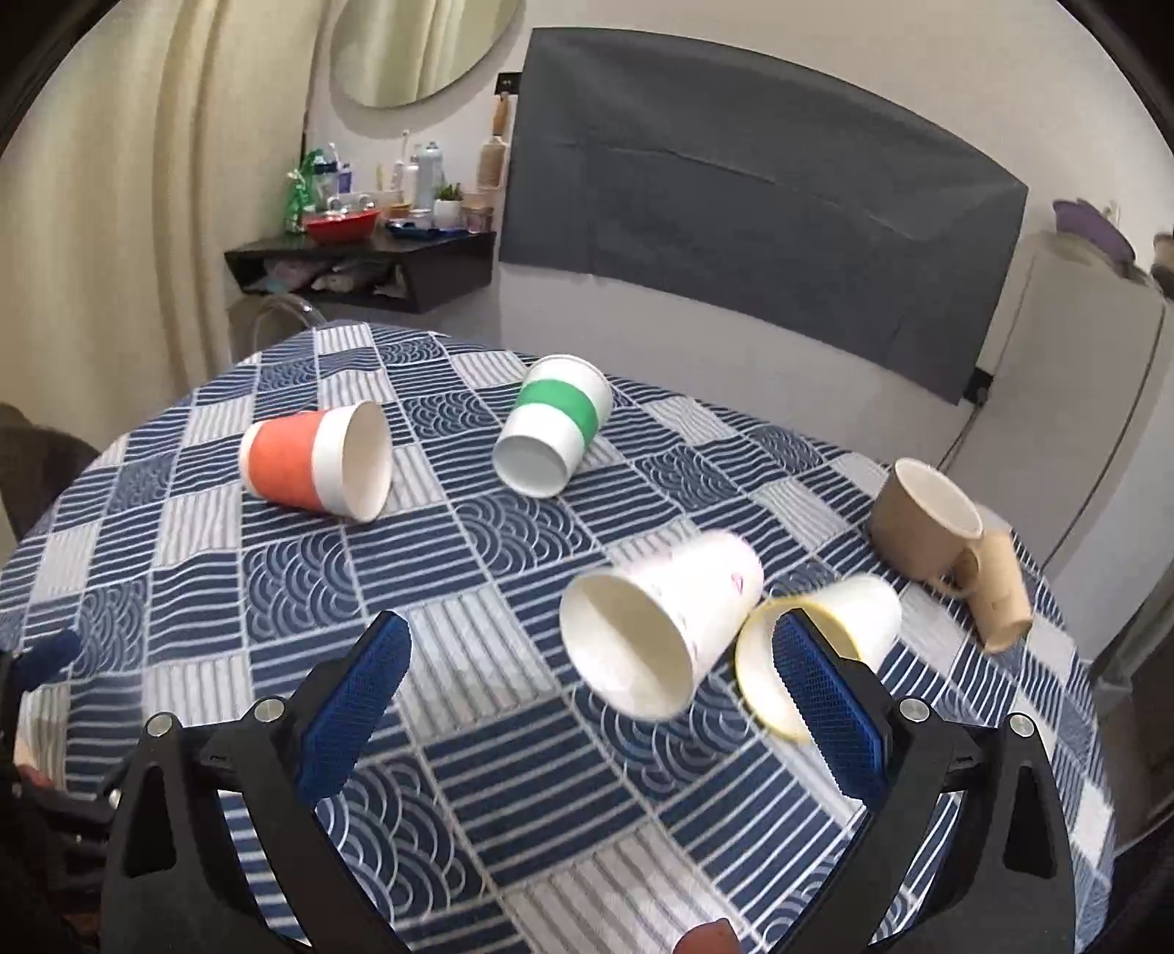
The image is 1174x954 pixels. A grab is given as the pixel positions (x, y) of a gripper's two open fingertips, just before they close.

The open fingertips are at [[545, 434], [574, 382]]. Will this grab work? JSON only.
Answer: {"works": false, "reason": "slips"}

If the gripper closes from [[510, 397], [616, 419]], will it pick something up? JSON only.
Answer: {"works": true}

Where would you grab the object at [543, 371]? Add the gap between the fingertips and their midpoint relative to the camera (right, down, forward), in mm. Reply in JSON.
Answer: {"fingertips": [[501, 410], [608, 437]], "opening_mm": 80, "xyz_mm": [-21, -46, 319]}

